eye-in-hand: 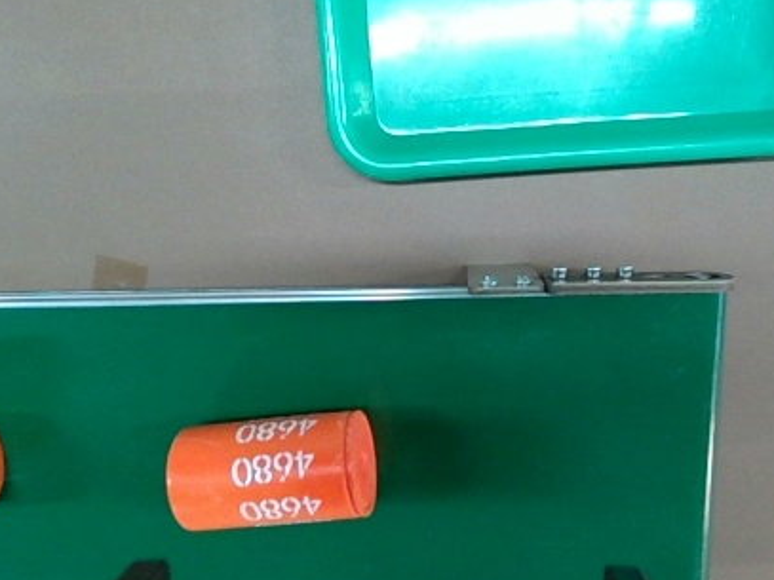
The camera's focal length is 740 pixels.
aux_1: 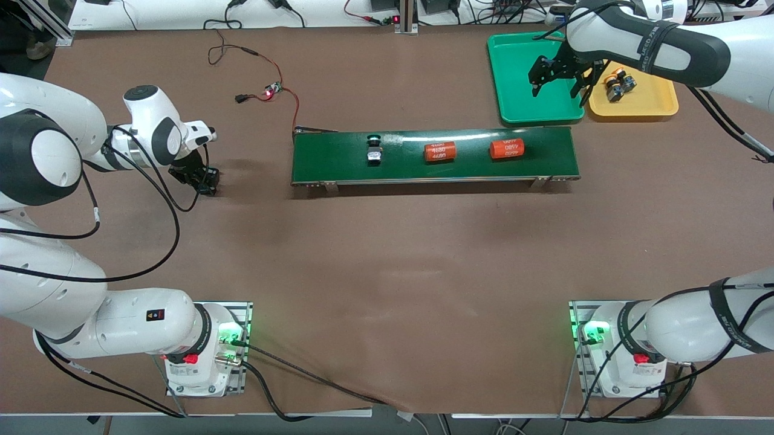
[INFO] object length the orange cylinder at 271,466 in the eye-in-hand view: 9 centimetres.
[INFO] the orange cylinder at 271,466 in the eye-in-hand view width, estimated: 4 centimetres.
